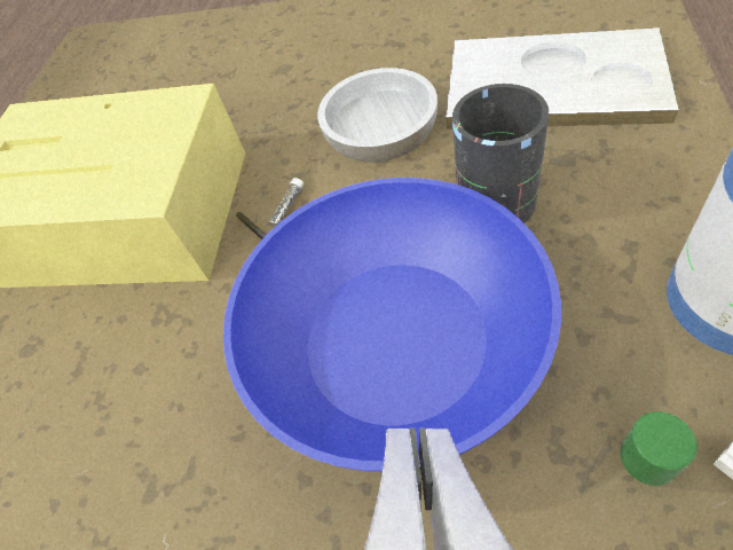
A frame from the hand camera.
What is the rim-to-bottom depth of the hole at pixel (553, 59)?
0.5 centimeters
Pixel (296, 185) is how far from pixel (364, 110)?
8.1 centimeters
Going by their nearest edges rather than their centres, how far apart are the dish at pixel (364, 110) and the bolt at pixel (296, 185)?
3.2 centimeters
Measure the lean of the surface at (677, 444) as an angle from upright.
90 deg
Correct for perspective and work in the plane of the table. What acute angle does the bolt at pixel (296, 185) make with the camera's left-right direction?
67 deg
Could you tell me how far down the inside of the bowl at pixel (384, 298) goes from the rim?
3.6 centimeters
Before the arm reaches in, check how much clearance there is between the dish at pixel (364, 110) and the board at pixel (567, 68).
0.6 centimeters
